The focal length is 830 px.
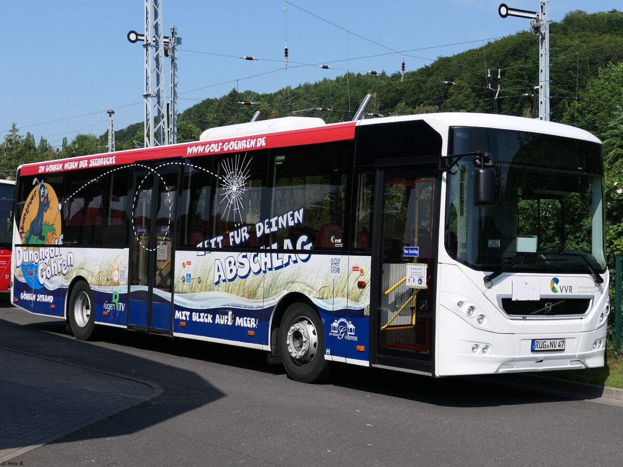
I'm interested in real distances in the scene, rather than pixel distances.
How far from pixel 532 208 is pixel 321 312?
2.94 m

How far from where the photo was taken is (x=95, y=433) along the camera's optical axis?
7691 mm

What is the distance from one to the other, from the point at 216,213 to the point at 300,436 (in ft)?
18.1

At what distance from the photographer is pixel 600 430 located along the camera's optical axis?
322 inches

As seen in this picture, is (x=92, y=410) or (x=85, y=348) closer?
(x=92, y=410)

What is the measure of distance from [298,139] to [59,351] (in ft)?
18.8

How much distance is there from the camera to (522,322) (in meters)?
9.33

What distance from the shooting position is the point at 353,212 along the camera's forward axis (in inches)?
409

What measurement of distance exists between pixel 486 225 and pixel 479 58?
66943mm

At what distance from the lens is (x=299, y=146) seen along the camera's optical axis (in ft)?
37.0

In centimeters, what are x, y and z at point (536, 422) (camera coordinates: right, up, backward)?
(231, -194, -855)

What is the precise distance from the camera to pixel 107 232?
48.8 feet

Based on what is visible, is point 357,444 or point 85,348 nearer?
point 357,444

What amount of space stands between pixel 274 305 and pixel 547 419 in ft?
13.6

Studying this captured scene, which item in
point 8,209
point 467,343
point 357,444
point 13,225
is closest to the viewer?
point 357,444

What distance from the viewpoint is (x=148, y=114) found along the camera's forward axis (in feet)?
85.0

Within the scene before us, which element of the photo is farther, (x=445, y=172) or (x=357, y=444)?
(x=445, y=172)

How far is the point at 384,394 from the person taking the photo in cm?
1030

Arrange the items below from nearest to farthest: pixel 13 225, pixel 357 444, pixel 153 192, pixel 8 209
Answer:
pixel 357 444 → pixel 153 192 → pixel 13 225 → pixel 8 209

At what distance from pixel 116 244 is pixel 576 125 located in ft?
187

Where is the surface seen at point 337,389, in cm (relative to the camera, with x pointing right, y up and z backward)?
(32, -197, -1052)

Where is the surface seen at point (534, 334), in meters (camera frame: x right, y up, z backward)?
(2.51, -1.13, -9.38)

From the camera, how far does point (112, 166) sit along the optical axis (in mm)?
14984
